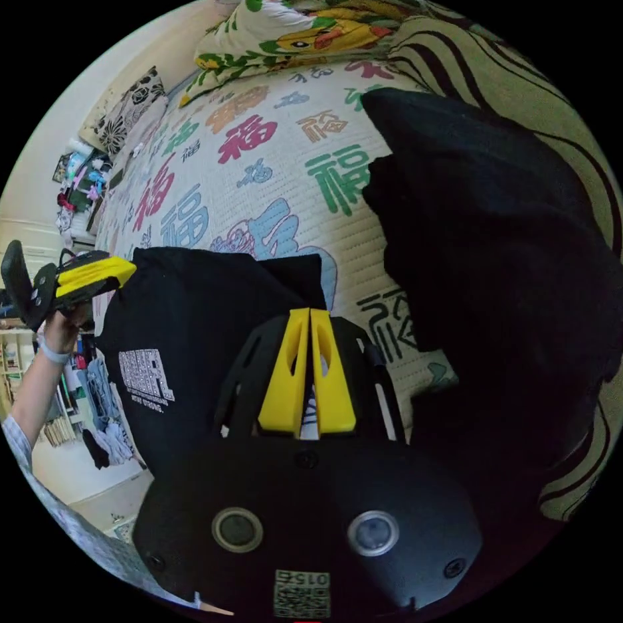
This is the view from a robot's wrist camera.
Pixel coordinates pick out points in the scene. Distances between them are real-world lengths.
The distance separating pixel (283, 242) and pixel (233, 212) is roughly 10 centimetres.
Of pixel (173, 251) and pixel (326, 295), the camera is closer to pixel (326, 295).
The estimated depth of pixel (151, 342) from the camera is 30 centimetres.
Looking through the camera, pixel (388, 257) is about 16 centimetres away.
